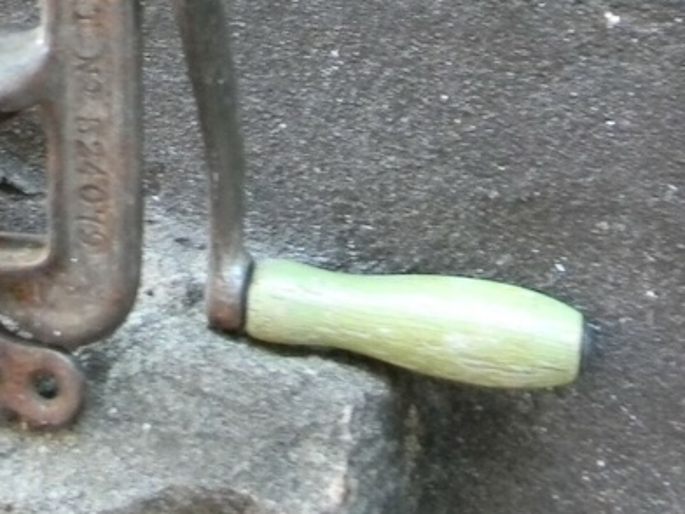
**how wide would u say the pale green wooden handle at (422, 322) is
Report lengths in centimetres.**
2.1 cm.

